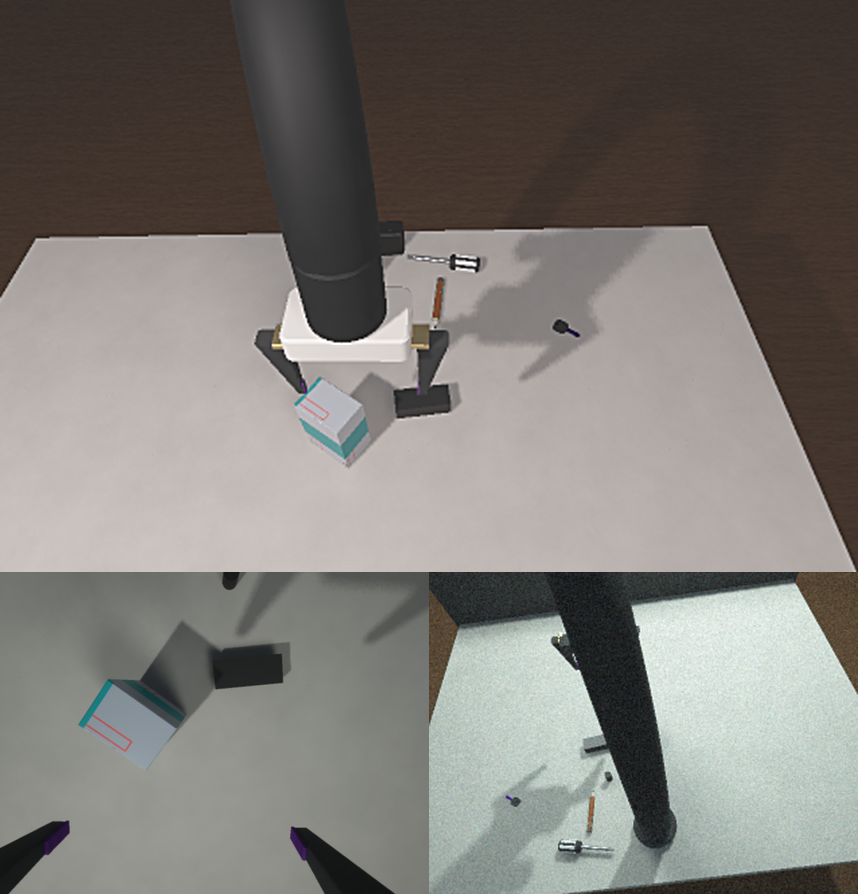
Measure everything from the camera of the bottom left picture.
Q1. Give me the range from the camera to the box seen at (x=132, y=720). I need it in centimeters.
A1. around 21.0cm

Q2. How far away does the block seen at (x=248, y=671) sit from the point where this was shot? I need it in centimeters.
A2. around 27.6cm

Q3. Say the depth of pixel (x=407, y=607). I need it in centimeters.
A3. around 28.9cm

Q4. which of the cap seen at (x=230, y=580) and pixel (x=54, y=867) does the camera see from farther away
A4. pixel (x=54, y=867)

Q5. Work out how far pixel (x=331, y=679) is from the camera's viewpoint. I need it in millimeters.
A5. around 302mm

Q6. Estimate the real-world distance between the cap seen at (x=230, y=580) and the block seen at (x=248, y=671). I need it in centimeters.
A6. around 8.8cm

